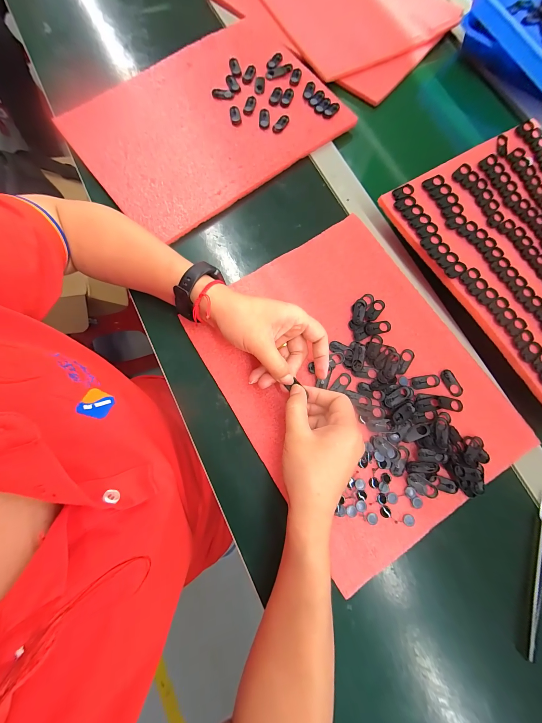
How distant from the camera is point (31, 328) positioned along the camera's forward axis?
209mm

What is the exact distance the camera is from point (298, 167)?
1.188 ft

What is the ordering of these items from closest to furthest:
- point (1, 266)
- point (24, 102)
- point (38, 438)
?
point (38, 438)
point (1, 266)
point (24, 102)

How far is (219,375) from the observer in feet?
0.94

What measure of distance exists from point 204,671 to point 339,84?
876 mm

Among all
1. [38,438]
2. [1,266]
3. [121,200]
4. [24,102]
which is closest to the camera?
[38,438]

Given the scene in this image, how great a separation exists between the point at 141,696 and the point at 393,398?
313mm

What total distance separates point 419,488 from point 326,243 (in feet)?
0.99

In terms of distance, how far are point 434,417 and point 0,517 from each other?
1.192 ft

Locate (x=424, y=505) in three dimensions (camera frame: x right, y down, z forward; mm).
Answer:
(157, 147, 263)

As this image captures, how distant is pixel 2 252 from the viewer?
20.3cm

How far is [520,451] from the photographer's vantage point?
27.6 cm

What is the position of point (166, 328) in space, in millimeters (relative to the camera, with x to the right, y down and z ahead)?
(-125, -39, 306)

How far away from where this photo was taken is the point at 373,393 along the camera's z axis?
11.20 inches

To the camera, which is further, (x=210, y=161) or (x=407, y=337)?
(x=210, y=161)

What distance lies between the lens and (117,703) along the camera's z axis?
15.8 cm

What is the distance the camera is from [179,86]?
373 millimetres

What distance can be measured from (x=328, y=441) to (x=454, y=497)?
0.563 feet

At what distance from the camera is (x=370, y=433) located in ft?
0.91

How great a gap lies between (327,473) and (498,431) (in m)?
0.22

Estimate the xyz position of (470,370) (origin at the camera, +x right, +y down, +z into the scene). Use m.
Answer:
(0.227, 0.011, 0.292)

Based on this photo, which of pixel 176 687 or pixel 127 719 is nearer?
pixel 127 719

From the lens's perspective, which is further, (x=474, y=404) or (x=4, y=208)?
(x=474, y=404)
